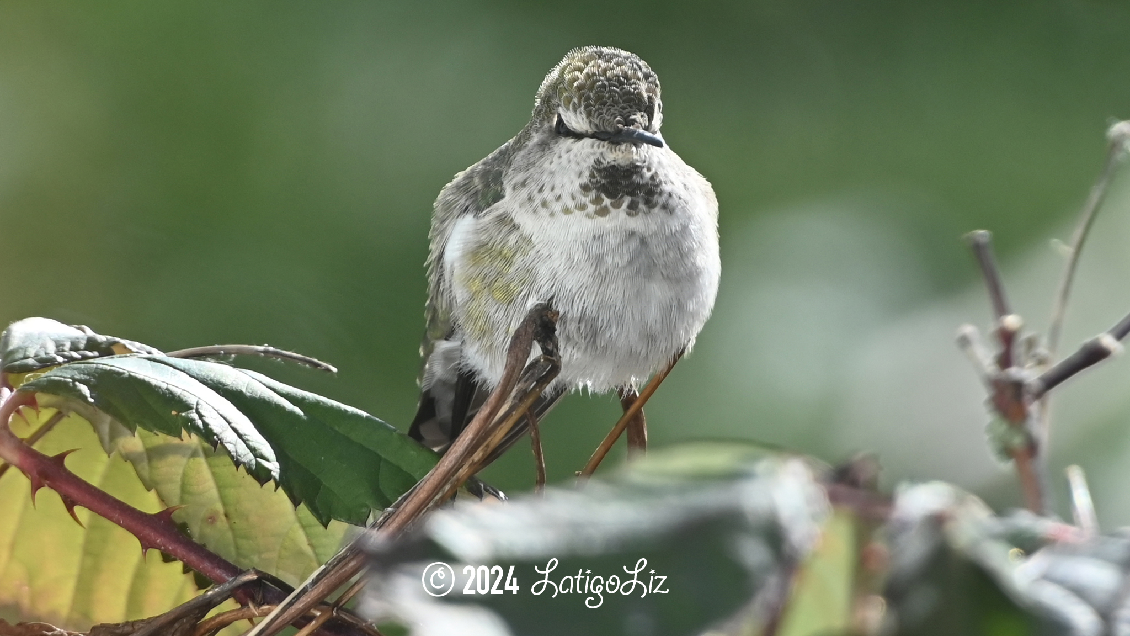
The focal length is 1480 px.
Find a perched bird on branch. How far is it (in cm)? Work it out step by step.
Location: (570, 247)
Endpoints: (444, 447), (657, 80)
Span in pixels = √((657 − 444)² + (447 − 80)²) = 424 px
Real span ≈ 7.5 cm
Depth = focal length × real span / span in pixels = 1480 × 7.5 / 424 = 26.2 cm
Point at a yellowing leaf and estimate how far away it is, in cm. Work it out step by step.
Location: (232, 506)
Endpoints: (119, 438), (324, 560)
Span in pixels = √((324 − 119)² + (560 − 438)²) = 239 px
Real span ≈ 3.2 cm
Depth = focal length × real span / span in pixels = 1480 × 3.2 / 239 = 19.8 cm
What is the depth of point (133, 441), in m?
0.196
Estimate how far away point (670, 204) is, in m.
0.259
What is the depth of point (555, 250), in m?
0.256
